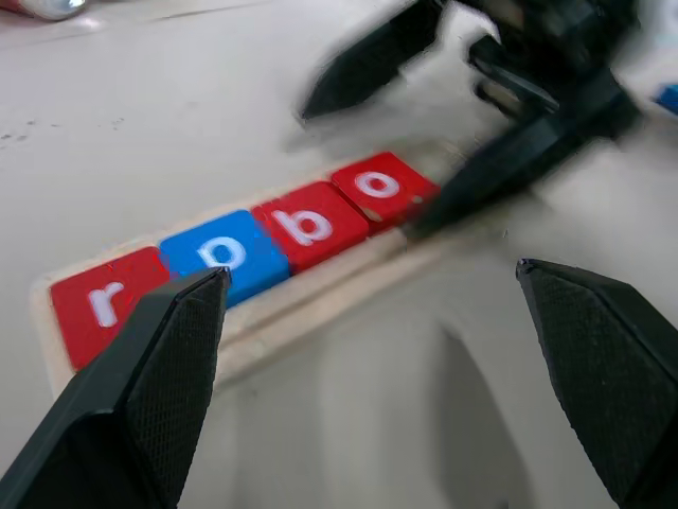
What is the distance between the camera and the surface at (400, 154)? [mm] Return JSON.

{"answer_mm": 187}

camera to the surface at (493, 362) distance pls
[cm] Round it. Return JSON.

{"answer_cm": 12}

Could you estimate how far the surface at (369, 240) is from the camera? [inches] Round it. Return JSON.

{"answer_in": 6}

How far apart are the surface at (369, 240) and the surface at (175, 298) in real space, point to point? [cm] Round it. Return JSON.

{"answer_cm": 8}

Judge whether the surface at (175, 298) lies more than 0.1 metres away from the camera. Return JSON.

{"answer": false}

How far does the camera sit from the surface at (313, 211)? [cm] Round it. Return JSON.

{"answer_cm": 14}

